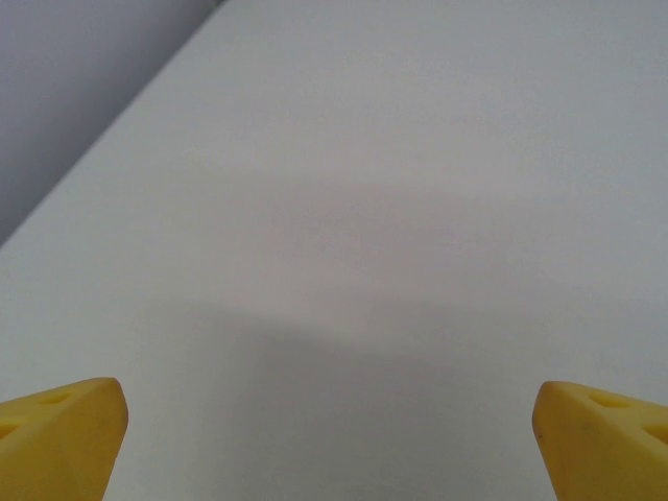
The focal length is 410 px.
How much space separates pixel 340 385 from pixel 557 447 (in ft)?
0.320

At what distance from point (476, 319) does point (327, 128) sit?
16.0 cm

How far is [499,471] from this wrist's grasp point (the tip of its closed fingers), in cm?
9.0

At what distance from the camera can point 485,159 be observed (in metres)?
0.237

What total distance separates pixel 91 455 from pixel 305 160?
205 millimetres

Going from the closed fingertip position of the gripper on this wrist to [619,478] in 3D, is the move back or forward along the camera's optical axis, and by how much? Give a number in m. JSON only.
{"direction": "back", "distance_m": 0.025}

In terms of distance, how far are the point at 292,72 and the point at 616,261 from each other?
25.5cm

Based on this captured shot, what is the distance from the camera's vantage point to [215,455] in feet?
0.532

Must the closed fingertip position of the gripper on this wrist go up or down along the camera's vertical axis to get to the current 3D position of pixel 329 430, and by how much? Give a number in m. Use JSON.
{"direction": "down", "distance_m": 0.037}

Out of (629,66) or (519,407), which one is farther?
(629,66)

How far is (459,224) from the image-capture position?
21.2 centimetres

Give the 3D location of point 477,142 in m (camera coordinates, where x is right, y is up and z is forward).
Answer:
(0.089, 0.065, 0.246)

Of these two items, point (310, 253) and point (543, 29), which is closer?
point (310, 253)

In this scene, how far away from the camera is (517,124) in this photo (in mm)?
251

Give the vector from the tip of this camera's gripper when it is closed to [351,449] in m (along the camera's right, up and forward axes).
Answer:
(0.006, -0.042, 0.064)

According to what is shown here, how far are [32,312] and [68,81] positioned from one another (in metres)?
0.209

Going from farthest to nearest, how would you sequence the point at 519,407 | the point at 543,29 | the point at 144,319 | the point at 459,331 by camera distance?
the point at 543,29
the point at 144,319
the point at 459,331
the point at 519,407

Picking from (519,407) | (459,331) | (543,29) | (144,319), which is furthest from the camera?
(543,29)

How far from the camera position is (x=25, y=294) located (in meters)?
0.226

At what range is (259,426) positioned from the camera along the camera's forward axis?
16.7 cm

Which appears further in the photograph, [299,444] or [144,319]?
[144,319]

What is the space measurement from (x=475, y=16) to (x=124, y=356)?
355 mm

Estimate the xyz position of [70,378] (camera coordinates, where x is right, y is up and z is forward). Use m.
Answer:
(-0.123, -0.060, 0.191)

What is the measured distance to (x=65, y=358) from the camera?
0.198 meters

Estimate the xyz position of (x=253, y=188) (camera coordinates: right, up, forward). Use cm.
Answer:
(-4.7, 3.8, 25.0)

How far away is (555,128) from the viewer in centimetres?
24.4

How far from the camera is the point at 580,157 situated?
0.228 metres
